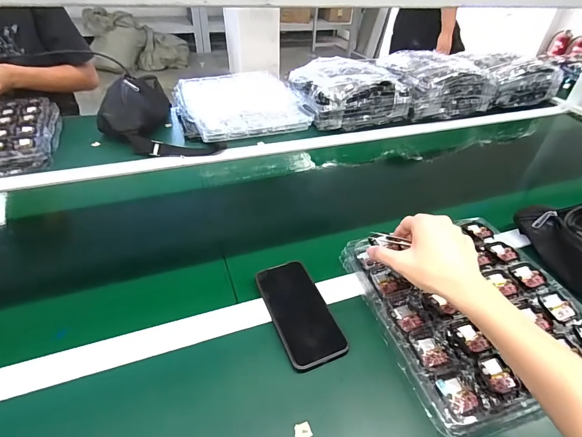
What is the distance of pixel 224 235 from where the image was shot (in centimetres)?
257.0

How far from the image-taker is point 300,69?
3.359 ft

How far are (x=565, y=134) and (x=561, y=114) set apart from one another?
0.246ft

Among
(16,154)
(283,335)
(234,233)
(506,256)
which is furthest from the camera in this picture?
(234,233)

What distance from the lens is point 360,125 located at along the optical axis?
0.95 meters

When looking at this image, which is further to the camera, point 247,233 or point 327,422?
point 247,233

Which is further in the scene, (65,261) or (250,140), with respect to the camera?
(65,261)

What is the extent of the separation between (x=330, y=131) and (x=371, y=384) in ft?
2.20

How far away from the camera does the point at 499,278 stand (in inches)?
19.12

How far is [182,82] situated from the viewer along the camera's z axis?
3.176ft

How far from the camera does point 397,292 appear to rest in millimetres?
486

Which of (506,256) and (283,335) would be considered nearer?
(283,335)

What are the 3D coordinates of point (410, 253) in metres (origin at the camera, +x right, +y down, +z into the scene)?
(0.149, 0.043, 0.425)

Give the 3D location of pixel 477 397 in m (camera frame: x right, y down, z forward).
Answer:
(0.208, 0.199, 0.372)

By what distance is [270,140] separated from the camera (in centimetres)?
89.9

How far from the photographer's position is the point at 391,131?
101.7 cm

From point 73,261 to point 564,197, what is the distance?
6.482 feet

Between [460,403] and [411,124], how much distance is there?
0.82 meters

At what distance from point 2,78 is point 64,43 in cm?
22.6

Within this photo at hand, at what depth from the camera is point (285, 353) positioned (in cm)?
43.4

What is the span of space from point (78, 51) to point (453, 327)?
122.9 cm

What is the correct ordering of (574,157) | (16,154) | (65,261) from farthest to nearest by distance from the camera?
(65,261), (574,157), (16,154)

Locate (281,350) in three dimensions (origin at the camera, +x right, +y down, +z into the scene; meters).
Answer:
(-0.012, 0.167, 0.437)
